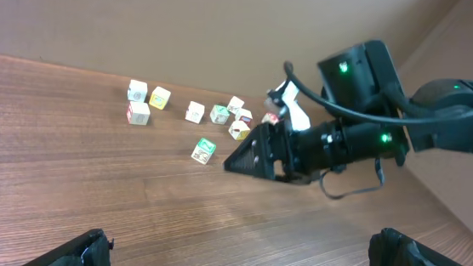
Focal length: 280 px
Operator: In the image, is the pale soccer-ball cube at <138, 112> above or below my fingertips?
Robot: above
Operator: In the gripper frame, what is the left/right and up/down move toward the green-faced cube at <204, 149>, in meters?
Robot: left 0.069 meters, down 0.145 meters
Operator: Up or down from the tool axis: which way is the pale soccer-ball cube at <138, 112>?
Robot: down
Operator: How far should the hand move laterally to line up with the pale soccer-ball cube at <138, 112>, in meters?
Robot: left 0.182 meters
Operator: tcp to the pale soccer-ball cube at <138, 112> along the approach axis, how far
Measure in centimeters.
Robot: 38.0 centimeters
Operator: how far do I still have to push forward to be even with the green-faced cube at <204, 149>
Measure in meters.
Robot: 0.362 meters
